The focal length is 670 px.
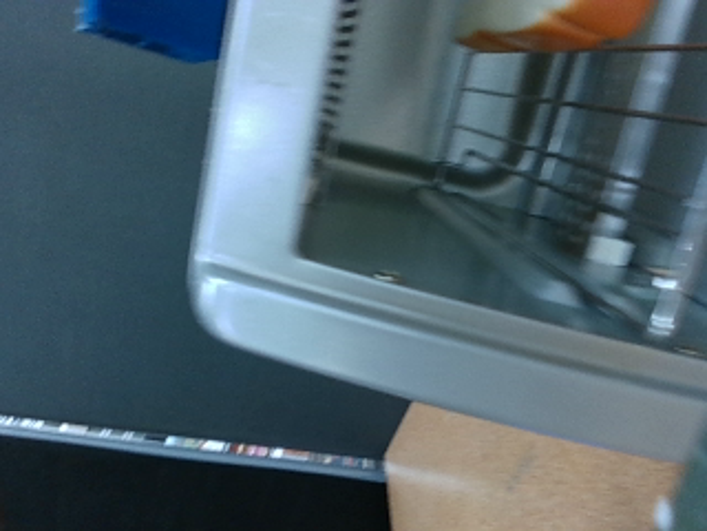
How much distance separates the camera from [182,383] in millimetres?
693

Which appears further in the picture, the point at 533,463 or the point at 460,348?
the point at 533,463

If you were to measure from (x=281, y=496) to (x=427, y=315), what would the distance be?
622mm

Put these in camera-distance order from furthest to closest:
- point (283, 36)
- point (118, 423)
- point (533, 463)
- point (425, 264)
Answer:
point (118, 423) > point (533, 463) > point (425, 264) > point (283, 36)

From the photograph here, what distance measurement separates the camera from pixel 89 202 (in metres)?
0.582

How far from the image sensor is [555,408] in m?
0.164

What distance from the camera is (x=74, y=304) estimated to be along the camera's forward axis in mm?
634

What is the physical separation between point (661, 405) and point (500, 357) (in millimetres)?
41

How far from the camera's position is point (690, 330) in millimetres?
194

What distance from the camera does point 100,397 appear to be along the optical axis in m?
0.693

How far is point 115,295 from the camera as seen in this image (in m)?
0.631

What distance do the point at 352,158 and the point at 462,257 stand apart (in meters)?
0.166

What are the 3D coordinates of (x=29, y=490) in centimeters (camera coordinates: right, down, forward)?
(-32.9, 22.2, 66.8)

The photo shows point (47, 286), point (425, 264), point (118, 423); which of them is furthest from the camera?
point (118, 423)

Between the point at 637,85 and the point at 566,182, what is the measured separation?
6.3cm

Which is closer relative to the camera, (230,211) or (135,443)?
(230,211)

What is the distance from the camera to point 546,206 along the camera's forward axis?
0.361m

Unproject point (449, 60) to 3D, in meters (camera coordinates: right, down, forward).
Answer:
(0.046, -0.111, 0.369)

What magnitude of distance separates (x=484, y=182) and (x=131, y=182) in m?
0.331

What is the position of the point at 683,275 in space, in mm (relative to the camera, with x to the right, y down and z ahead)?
(77, 3, 164)

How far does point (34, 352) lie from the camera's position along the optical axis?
0.662 meters

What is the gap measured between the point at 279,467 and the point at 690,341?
628 millimetres

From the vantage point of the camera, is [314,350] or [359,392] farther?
[359,392]
